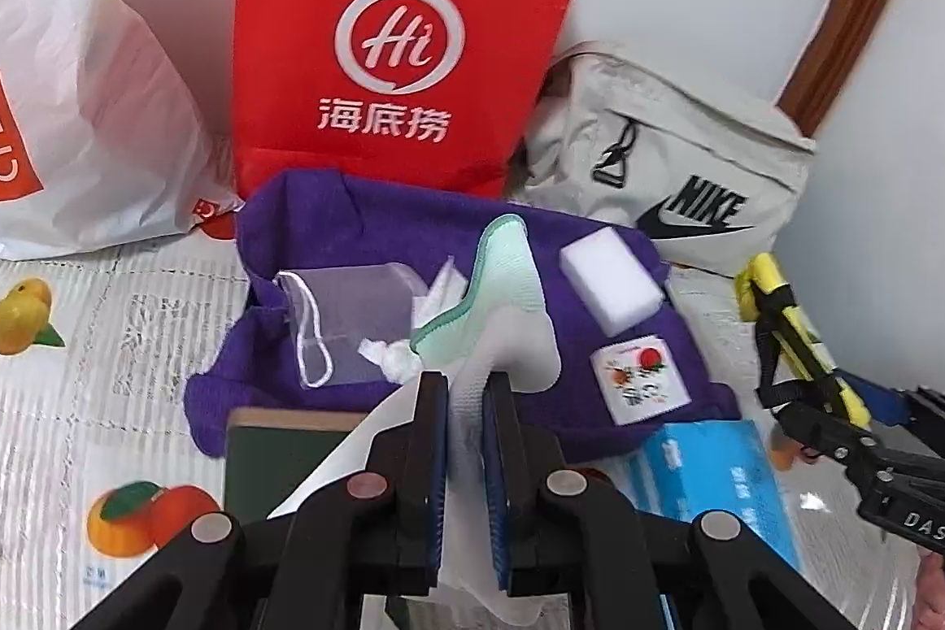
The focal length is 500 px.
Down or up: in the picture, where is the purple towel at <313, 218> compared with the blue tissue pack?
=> up
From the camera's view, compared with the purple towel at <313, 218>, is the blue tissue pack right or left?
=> right
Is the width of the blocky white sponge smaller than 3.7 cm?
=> no
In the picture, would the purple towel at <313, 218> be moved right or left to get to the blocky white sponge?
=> right
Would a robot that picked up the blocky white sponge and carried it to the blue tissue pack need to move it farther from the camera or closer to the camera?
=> closer
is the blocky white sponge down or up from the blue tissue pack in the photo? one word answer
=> up
